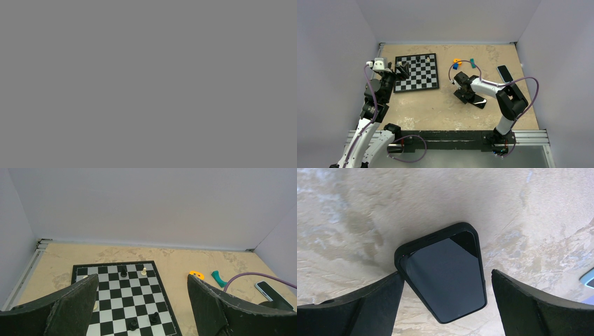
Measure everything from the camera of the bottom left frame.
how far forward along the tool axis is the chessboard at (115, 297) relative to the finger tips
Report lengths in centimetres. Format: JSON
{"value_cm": 14}

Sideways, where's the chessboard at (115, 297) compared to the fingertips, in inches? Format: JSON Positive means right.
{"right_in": -4}

